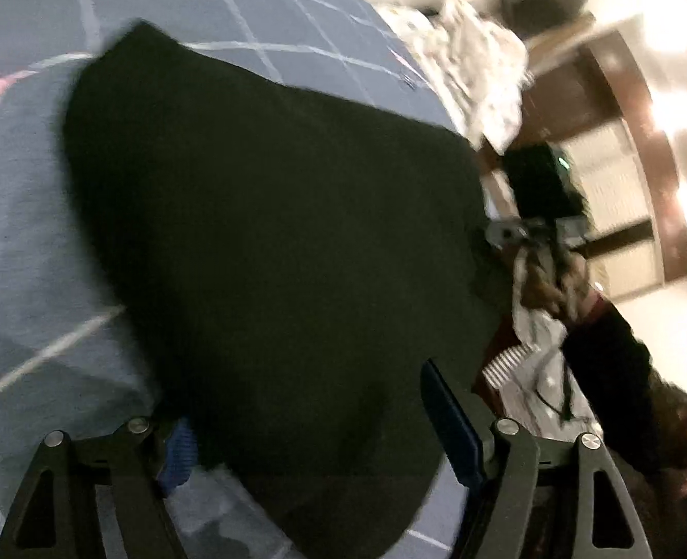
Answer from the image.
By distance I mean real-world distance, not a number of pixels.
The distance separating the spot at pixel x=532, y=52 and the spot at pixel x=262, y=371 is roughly two hundred eighty-three centimetres.
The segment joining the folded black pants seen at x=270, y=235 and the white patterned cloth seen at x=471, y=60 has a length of one hundred six centimetres.
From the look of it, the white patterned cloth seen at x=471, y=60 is seventy-nine centimetres from the camera.
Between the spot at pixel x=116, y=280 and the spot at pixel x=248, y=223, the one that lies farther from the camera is the spot at pixel x=248, y=223.
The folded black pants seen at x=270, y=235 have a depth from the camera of twelve centimetres.
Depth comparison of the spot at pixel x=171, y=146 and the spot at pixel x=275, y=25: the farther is the spot at pixel x=275, y=25.
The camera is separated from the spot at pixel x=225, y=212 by eleven centimetres.
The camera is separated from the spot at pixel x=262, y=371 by eleven centimetres.
